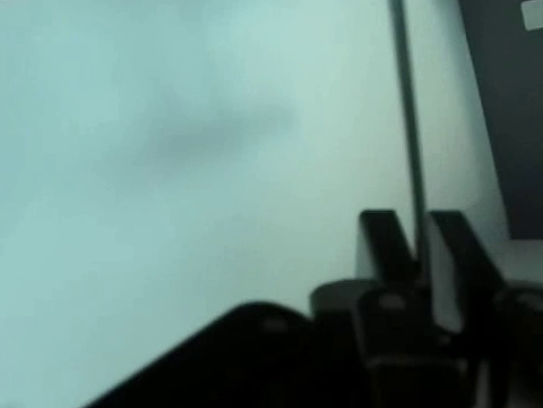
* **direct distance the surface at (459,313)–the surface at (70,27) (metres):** 0.508
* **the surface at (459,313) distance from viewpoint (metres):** 0.137
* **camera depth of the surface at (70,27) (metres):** 0.591
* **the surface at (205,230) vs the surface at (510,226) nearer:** surface at (205,230)
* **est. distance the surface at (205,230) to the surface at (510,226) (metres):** 0.489
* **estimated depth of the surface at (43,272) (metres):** 0.575
